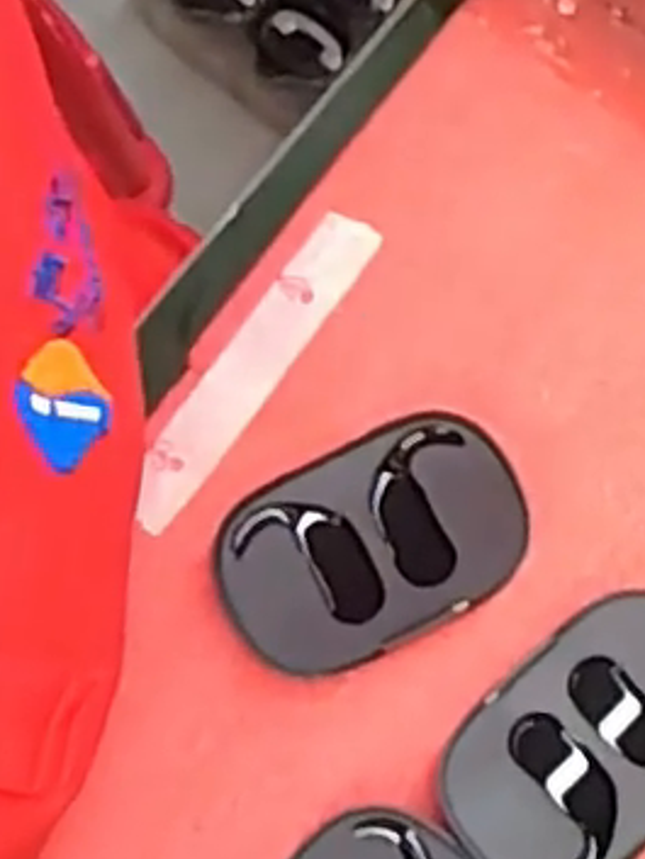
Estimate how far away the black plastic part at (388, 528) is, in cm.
41.1
